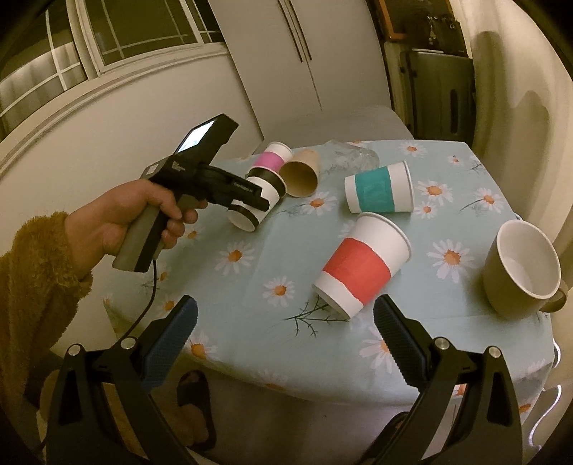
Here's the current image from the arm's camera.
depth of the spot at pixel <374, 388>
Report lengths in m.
Around 0.153 m.
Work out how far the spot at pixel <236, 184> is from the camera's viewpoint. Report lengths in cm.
Roughly 24.5 cm.
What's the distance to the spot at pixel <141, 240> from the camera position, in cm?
19.6 cm.
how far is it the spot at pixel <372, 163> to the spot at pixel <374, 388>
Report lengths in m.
Roughly 0.312 m.
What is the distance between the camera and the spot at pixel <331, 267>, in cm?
Around 19.9 cm.
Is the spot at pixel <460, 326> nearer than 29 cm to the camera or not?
yes
